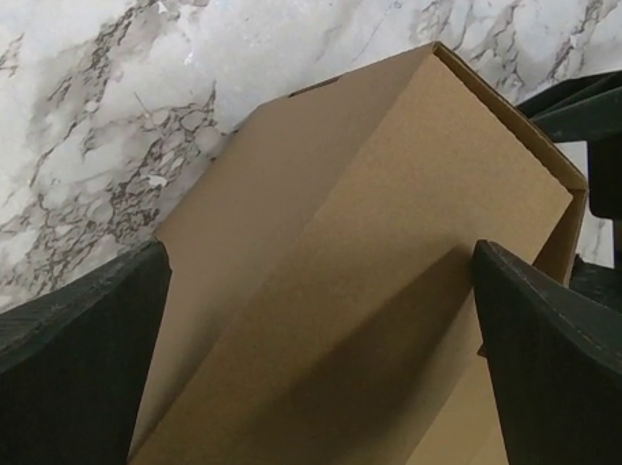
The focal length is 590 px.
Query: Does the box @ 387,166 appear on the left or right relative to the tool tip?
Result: Right, no doubt.
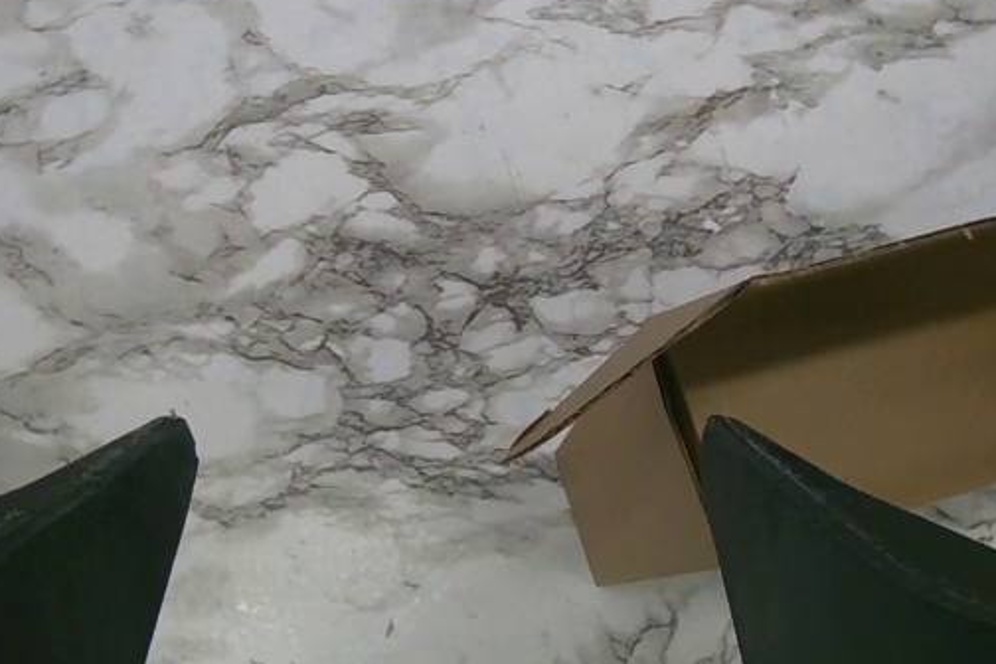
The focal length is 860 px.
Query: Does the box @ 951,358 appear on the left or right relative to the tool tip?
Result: Right, no doubt.
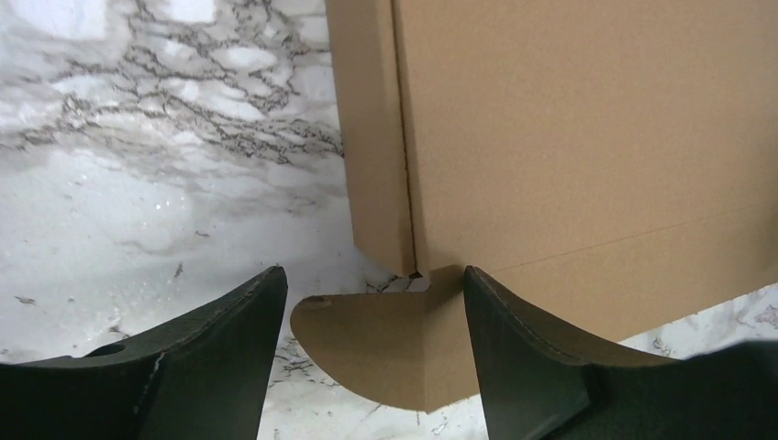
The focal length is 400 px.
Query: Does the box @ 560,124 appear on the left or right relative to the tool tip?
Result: Right, no doubt.
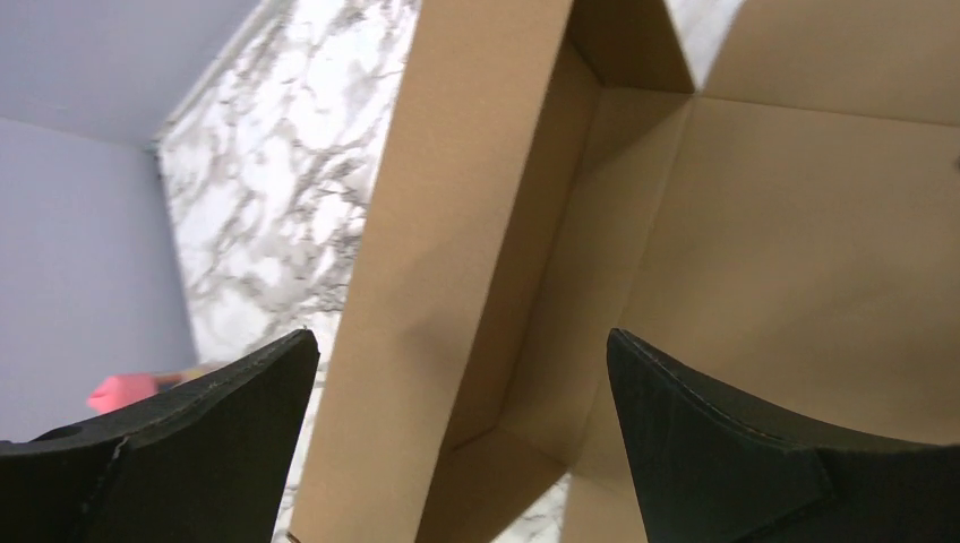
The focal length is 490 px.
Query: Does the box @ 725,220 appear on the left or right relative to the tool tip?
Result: Right, no doubt.
